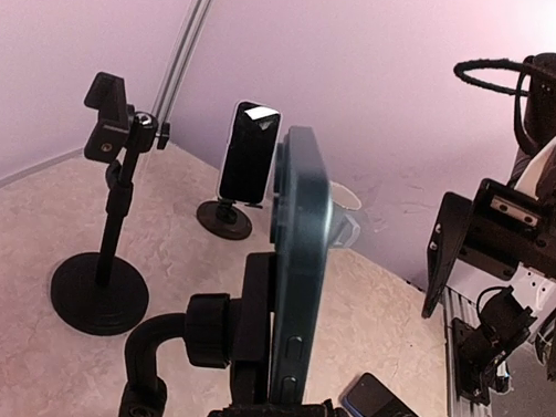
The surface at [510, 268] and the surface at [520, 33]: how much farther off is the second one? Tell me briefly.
I'd say 31.8cm.
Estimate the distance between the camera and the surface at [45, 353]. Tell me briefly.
That's 30.7cm.
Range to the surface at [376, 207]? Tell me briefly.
It's about 78.0cm away.
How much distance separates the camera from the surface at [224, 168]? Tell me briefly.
About 55.7cm from the camera.
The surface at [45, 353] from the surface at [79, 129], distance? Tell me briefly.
Roughly 43.5cm in a straight line.
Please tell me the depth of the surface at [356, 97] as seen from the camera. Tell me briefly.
Approximately 71.2cm.
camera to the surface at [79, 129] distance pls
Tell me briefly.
I'd say 61.8cm.
